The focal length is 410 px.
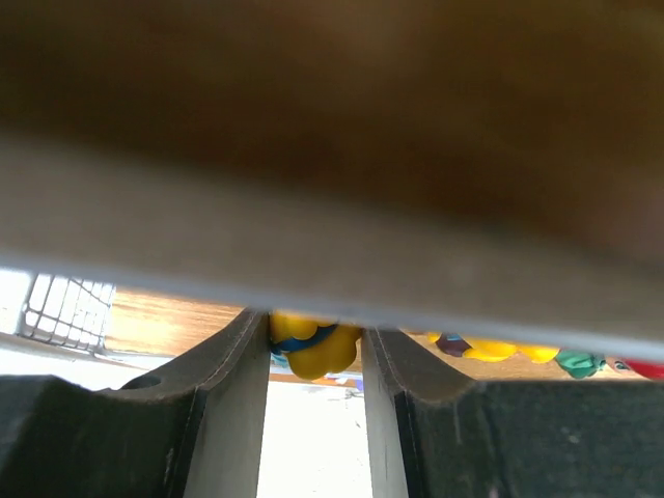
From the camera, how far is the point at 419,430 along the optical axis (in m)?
0.051

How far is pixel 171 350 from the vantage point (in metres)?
0.158

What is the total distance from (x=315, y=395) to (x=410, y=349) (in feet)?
1.119

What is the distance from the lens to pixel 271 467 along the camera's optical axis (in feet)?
1.251

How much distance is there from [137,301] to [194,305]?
0.022 meters

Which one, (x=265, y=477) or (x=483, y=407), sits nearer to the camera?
(x=483, y=407)

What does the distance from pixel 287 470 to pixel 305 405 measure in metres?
0.061

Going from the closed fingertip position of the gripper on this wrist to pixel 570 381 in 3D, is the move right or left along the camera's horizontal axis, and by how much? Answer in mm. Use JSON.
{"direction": "right", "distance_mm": 26}

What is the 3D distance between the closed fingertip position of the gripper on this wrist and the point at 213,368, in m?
0.069

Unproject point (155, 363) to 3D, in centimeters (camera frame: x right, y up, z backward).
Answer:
(-7.1, -4.3, -16.0)

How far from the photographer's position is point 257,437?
0.375 feet

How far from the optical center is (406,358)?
87 millimetres

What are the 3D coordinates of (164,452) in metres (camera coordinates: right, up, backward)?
(-0.024, -0.028, -0.056)

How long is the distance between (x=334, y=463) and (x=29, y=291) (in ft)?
1.207

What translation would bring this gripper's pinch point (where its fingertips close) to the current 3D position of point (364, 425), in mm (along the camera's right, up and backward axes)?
(37, -158, -266)

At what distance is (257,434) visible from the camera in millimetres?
114

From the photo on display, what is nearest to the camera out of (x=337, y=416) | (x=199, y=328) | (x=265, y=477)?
(x=199, y=328)

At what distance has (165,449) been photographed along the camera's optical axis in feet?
0.182

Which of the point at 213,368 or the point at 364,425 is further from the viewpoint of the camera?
the point at 364,425

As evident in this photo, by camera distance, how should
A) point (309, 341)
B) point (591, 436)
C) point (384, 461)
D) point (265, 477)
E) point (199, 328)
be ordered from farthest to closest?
point (265, 477) → point (199, 328) → point (309, 341) → point (384, 461) → point (591, 436)

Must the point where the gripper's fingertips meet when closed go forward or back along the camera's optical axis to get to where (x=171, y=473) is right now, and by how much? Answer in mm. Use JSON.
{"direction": "back", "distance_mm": 88}

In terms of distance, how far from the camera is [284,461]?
38.6cm

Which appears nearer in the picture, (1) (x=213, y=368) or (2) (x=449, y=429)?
(2) (x=449, y=429)

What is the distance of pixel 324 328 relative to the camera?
0.128 m

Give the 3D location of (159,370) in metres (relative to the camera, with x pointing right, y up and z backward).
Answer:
(-0.035, -0.024, -0.081)

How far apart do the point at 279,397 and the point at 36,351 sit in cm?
31.9

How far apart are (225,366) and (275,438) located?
13.49 inches
